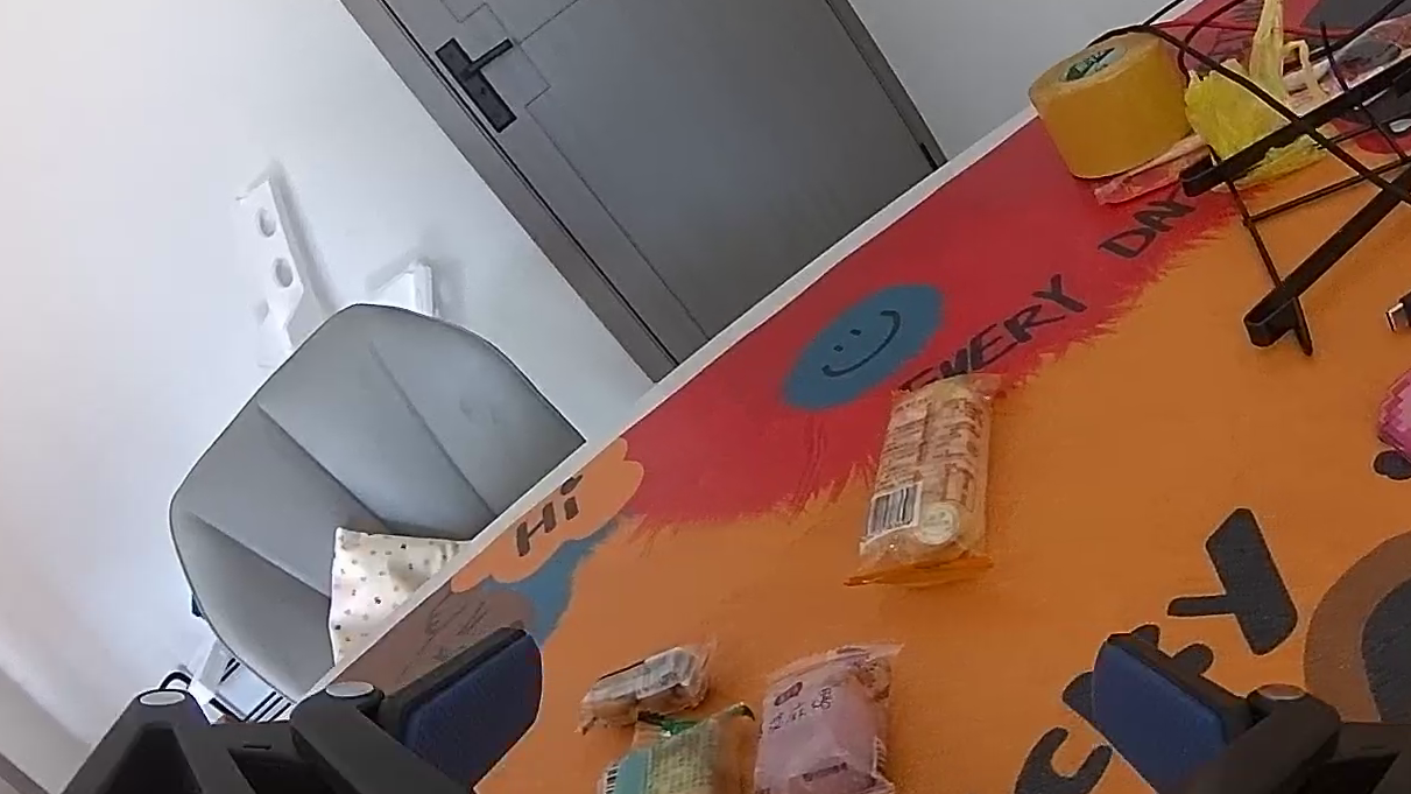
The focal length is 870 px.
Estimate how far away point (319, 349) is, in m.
0.937
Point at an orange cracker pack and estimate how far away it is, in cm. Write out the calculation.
Position in the image: (933, 483)
Opposite edges: (875, 475), (987, 484)
Apparent size = √((987 - 875)² + (484 - 475)²) = 112 px
True size ≈ 4.0 cm
Depth = focal length × true size / apparent size = 870 × 4.0 / 112 = 31.1 cm
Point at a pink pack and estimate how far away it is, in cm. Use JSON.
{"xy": [825, 733], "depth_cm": 23.2}
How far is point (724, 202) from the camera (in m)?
1.932
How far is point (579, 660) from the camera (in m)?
0.381
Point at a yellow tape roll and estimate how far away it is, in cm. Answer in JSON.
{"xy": [1108, 110], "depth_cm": 39.7}
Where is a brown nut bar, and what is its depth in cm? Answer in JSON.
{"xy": [650, 683], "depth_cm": 30.5}
